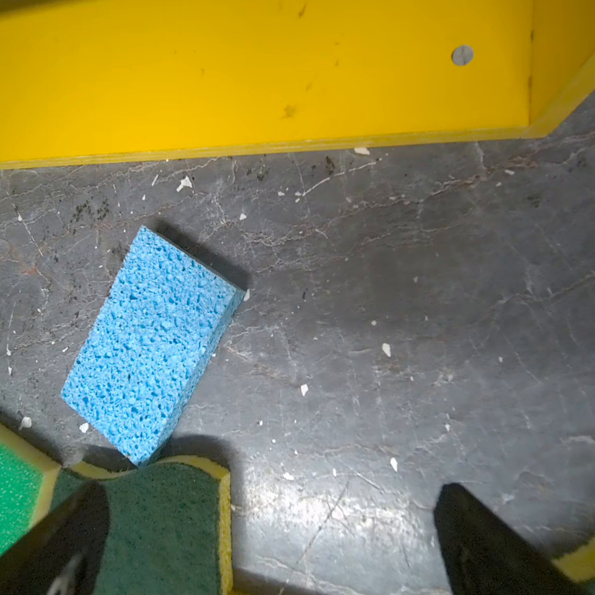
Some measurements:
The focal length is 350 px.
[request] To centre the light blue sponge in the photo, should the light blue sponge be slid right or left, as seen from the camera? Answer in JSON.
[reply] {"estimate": "right"}
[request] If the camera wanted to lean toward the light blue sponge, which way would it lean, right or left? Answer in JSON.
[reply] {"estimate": "left"}
